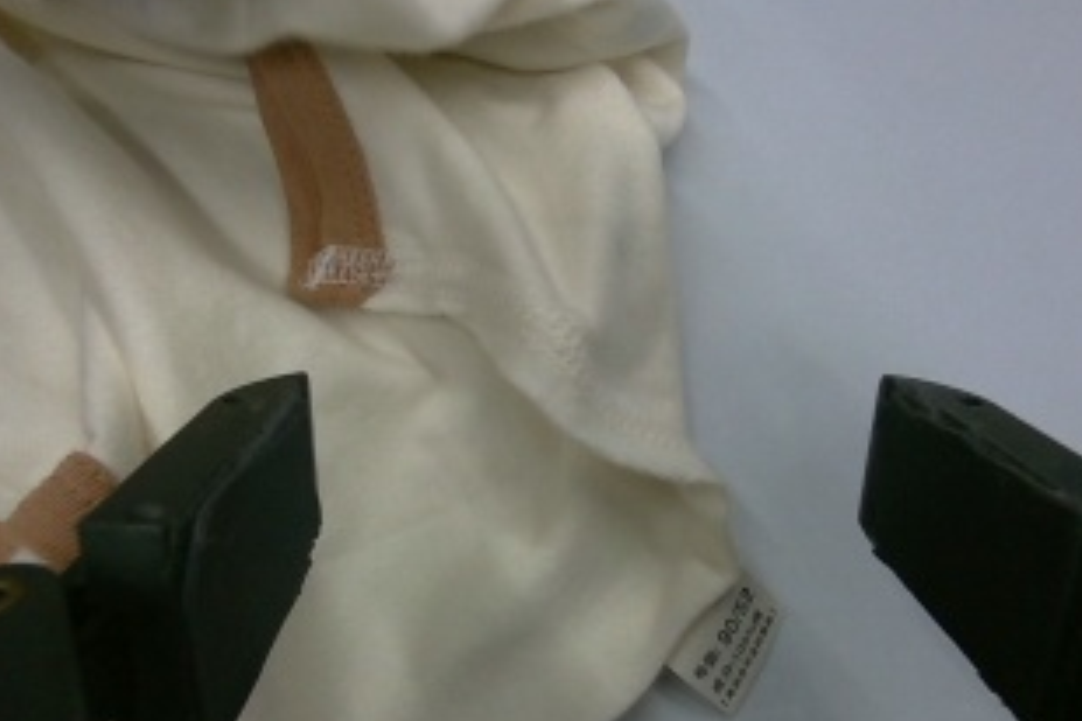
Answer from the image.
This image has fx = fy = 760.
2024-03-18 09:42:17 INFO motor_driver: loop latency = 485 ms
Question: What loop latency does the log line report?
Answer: 485 ms

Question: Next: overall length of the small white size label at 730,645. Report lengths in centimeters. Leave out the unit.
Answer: 1.9

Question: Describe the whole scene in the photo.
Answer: A cream-coloured fabric item with a brown strip stitched onto it lies in folds on a plain pale surface. A small printed tag sticks out from its lower edge. Two dark gripper fingers reach in from the lower left and lower right.

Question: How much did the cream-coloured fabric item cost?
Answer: Can't tell from the photo.

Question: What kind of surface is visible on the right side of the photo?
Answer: A plain, pale bluish-grey surface.

